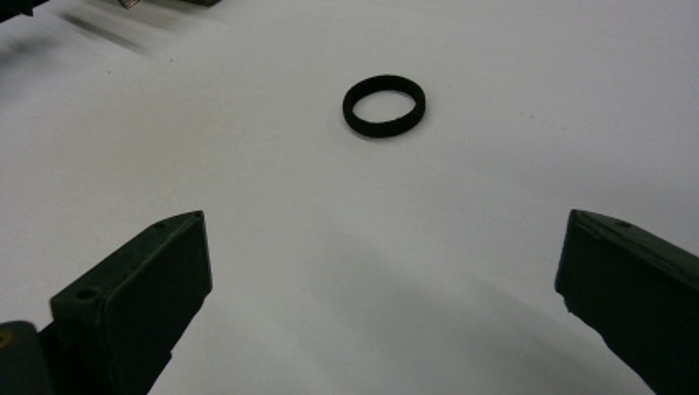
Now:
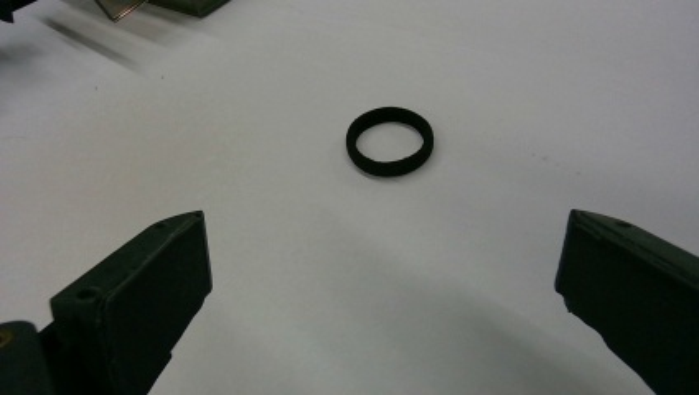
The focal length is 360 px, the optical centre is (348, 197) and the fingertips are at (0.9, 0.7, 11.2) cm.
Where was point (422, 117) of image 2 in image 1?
[414, 82]
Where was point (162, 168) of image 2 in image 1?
[169, 139]
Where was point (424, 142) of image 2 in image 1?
[416, 104]
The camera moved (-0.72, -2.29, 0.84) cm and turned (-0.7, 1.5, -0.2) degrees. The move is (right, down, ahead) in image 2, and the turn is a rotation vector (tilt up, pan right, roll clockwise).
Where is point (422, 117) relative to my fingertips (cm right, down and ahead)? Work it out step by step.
Same point in image 1: (414, 82)
Lens distortion: small
Without the rotation = (414, 82) rotated by (0.7, -1.5, 0.2) degrees = (405, 78)
Disparity in y = 78 - 117 = -39 px
Pixels from centre = 78 - 197 = -119 px
Depth = (focal length * move down - pixels from centre * move ahead) / disparity = (360 * (-2.29) - (-119) * 0.84) / (-39) = (-824.4 - (-99.96)) / (-39) = -724.44 / (-39) = 18.6 cm
Right of the camera = (x - centre x) * depth / focal length = (422 - 348) * 18.6 / 360 = 3.8 cm
Down from the camera = (y - centre y) * depth / focal length = (117 - 197) * 18.6 / 360 = -4.1 cm
From the fingertips = (right, down, depth) - fingertips = (3.8, -4.1, 18.6) - (0.9, 0.7, 11.2) = (2.9, -4.8, 7.4) cm
Would the fingertips close on that exact spot? no
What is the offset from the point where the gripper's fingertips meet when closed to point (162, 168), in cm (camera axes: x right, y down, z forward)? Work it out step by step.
Same point in image 1: (169, 139)
Lens distortion: small
Without the rotation = (169, 139) rotated by (0.7, -1.5, 0.2) degrees = (157, 133)
Disparity in y = 133 - 168 = -35 px
Pixels from centre = 133 - 197 = -64 px
Depth = (focal length * move down - pixels from centre * move ahead) / disparity = (360 * (-2.29) - (-64) * 0.84) / (-35) = (-824.4 - (-53.76)) / (-35) = -770.64 / (-35) = 22.0 cm
Right of the camera = (x - centre x) * depth / focal length = (162 - 348) * 22.0 / 360 = -11.4 cm
Down from the camera = (y - centre y) * depth / focal length = (168 - 197) * 22.0 / 360 = -1.8 cm
From the fingertips = (right, down, depth) - fingertips = (-11.4, -1.8, 22.0) - (0.9, 0.7, 11.2) = (-12.3, -2.5, 10.8) cm
Would the fingertips close on that exact spot? no
